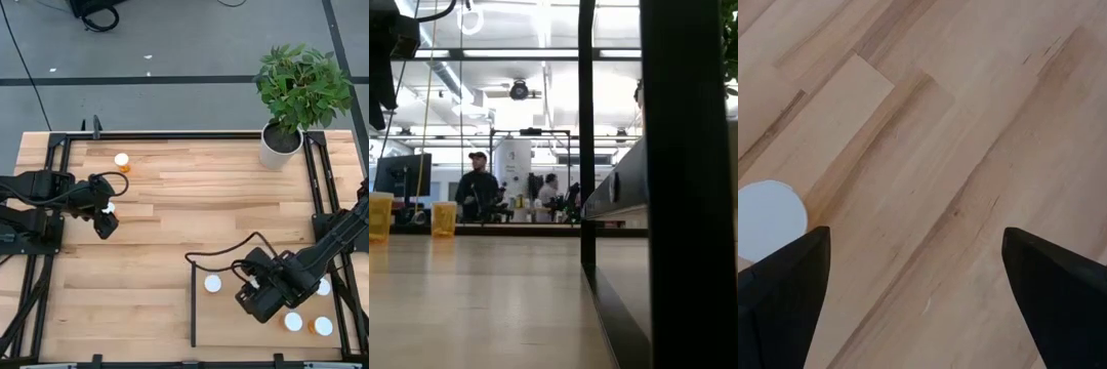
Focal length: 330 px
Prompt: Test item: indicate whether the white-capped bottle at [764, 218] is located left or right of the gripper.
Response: left

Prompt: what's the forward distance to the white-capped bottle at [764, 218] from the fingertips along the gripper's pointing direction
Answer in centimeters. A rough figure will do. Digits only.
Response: 7

